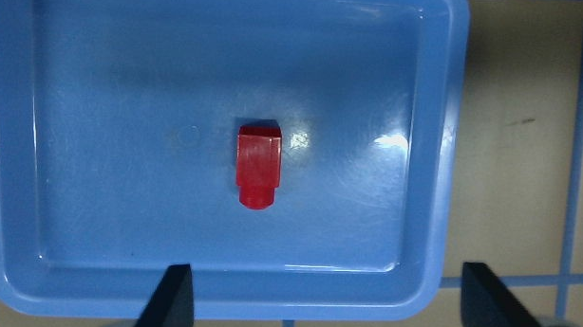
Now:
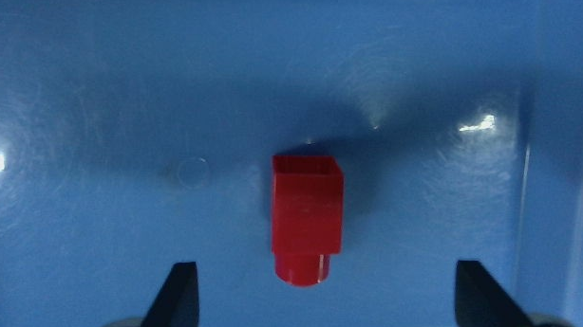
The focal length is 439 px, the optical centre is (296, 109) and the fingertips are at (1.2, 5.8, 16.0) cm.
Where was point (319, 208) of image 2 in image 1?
[266, 156]
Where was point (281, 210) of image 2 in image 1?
[243, 157]
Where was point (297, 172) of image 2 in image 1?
[254, 134]
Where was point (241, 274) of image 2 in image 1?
[218, 203]
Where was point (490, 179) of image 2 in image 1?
[387, 149]
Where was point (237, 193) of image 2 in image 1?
[217, 150]
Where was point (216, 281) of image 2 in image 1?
[201, 208]
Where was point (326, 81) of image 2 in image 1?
[278, 78]
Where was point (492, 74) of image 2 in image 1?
[389, 80]
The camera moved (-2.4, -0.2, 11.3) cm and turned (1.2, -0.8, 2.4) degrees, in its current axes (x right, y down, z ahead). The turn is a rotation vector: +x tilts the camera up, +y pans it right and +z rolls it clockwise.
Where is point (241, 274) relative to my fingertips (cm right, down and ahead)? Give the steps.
Match in image 1: (218, 203)
Lens distortion: small
Corrected for the turn = (218, 203) rotated by (-1.2, 0.8, -2.4) degrees = (228, 215)
Shift in y = 215 - 274 = -59 px
Pixels from centre = 215 - 109 = 106 px
Depth = (focal length · move down - pixels from centre · move ahead) / shift = (439 · (-0.2) - 106 · 11.3) / (-59) = (-87.8 - 1197.8) / (-59) = -1285.6 / (-59) = 21.8 cm
Right of the camera = (x - centre x) · depth / focal length = (241 - 296) · 21.8 / 439 = -2.7 cm
Down from the camera = (y - centre y) · depth / focal length = (274 - 109) · 21.8 / 439 = 8.2 cm
From the fingertips = (right, down, depth) - fingertips = (-2.7, 8.2, 21.8) - (1.2, 5.8, 16.0) = (-3.9, 2.4, 5.8) cm
Between the fingers? no
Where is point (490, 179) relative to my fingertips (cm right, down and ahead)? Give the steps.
Match in image 1: (387, 149)
Lens distortion: small
Corrected for the turn = (387, 149) rotated by (-1.2, 0.8, -2.4) degrees = (395, 154)
Shift in x = 395 - 490 = -95 px
Pixels from centre = 395 - 296 = 99 px
Depth = (focal length · move right - pixels from centre · move ahead) / shift = (439 · (-2.4) - 99 · 11.3) / (-95) = (-1053.6 - 1118.7) / (-95) = -2172.3 / (-95) = 22.9 cm
Right of the camera = (x - centre x) · depth / focal length = (490 - 296) · 22.9 / 439 = 10.1 cm
Down from the camera = (y - centre y) · depth / focal length = (179 - 109) · 22.9 / 439 = 3.7 cm
From the fingertips = (right, down, depth) - fingertips = (10.1, 3.7, 22.9) - (1.2, 5.8, 16.0) = (8.9, -2.1, 6.9) cm
Between the fingers? no
